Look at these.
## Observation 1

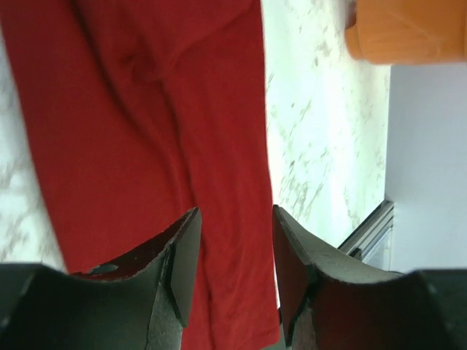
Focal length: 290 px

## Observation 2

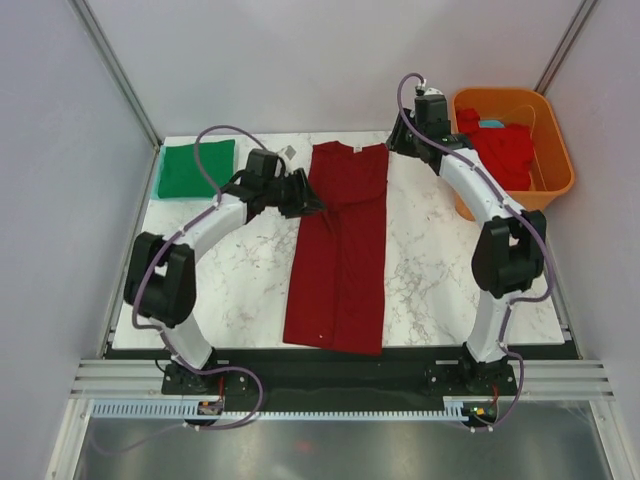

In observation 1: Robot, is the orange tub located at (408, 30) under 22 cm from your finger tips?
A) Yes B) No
B)
